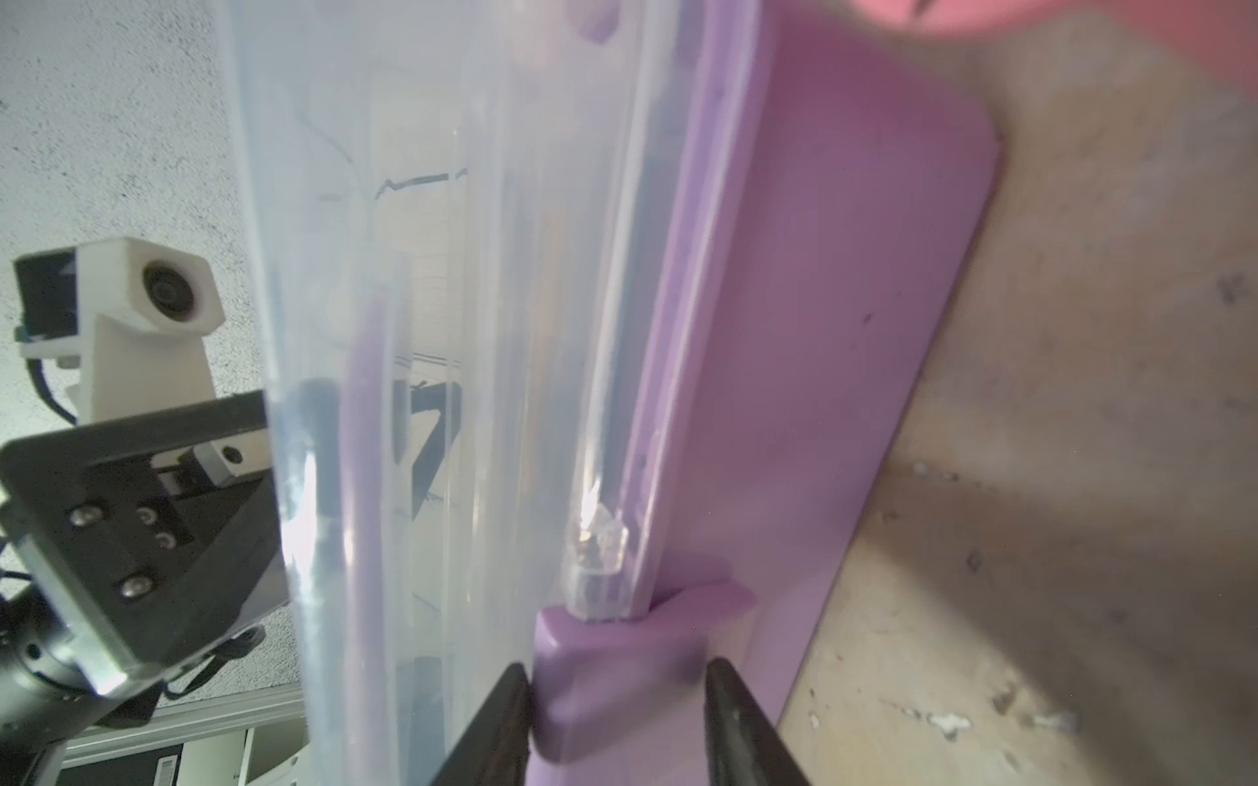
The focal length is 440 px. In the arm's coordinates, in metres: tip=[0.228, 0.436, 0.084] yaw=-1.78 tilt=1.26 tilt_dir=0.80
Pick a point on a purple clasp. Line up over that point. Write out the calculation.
Purple clasp: pixel (612, 673)
Spot straight below the gripper: (850, 615)
Gap right in the image ~ 0.013 m, ignoring height (the point only appears left of the landing spot because of the viewpoint)
Gap up in the image ~ 0.004 m
Image right, in the arm's axes = (cos(yaw), sin(yaw)) = (cos(-1.78), sin(-1.78)) = (-0.208, -0.978)
Image up, in the arm's axes = (-sin(yaw), cos(yaw)) = (0.978, -0.208)
Move = gap right * image right + gap up * image up = 0.013 * (-0.208, -0.978) + 0.004 * (0.978, -0.208) = (0.001, -0.014) m
New position = tip + move = (0.228, 0.436) + (0.001, -0.014) = (0.229, 0.422) m
Length of the move = sqrt(0.001**2 + (-0.014)**2) = 0.014 m
Lined up to begin with (within 0.02 m)? 0.014 < 0.02, so yes
